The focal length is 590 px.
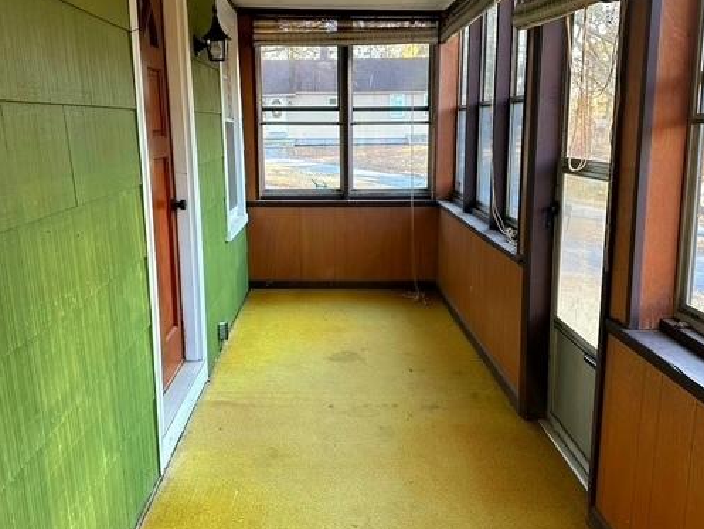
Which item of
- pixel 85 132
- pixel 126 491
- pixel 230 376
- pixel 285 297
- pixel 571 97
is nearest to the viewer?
pixel 85 132

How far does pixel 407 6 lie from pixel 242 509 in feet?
12.5

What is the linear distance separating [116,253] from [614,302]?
5.42ft

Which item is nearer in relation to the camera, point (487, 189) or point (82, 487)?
point (82, 487)

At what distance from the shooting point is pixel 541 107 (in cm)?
266

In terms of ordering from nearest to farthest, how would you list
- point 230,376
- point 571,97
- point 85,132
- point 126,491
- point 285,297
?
point 85,132
point 126,491
point 571,97
point 230,376
point 285,297

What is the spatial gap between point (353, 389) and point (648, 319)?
1756mm

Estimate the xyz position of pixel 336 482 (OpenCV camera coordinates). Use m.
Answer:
(-0.07, 0.89, 2.45)

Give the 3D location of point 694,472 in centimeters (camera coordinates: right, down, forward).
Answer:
(89, 54, 158)

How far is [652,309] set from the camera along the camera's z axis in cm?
188

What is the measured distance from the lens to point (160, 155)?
2.79m

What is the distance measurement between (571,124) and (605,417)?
123cm

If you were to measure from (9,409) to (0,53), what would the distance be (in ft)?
2.61

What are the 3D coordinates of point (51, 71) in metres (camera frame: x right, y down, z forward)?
(-0.78, -0.50, 1.50)

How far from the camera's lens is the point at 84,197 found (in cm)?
169

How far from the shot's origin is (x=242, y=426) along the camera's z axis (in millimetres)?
2900

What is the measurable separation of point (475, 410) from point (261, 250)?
8.75ft

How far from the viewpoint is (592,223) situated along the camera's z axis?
236cm

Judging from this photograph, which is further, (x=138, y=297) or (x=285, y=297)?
(x=285, y=297)

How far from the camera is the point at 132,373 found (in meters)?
2.12

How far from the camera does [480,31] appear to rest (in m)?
4.08

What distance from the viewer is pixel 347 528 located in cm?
218
